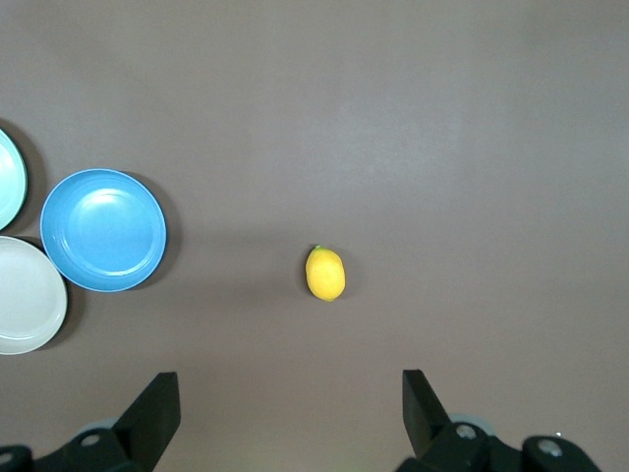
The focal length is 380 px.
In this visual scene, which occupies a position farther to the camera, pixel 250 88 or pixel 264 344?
pixel 264 344

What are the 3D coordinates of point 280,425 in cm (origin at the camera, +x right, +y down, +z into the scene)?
(-6.5, 33.5, 67.5)

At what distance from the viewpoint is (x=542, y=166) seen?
0.61 metres

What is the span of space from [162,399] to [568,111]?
705 mm

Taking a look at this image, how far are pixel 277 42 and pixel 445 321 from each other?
0.53 metres

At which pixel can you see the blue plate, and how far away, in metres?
(103,229), 0.616 metres

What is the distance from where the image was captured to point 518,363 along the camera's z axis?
664 millimetres

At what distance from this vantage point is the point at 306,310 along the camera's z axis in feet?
2.12

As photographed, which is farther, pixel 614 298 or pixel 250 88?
pixel 614 298

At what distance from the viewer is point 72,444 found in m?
0.10

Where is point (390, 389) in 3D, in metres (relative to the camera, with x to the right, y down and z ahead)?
(0.130, 0.269, 0.668)

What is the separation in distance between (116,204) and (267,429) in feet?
1.53

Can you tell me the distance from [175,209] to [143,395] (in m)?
0.53

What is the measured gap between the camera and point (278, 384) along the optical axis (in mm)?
664

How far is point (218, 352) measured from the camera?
65.5 cm

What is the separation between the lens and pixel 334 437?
680 millimetres

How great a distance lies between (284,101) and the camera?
59.7 cm

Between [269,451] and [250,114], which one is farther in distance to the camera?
[269,451]
